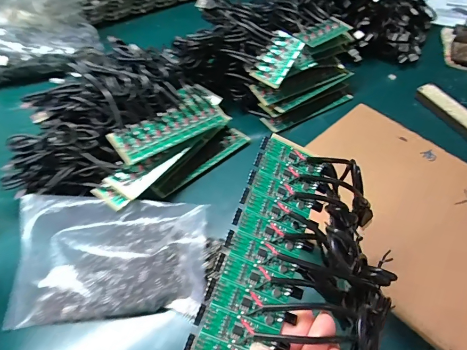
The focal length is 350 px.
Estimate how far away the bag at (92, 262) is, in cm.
35.5
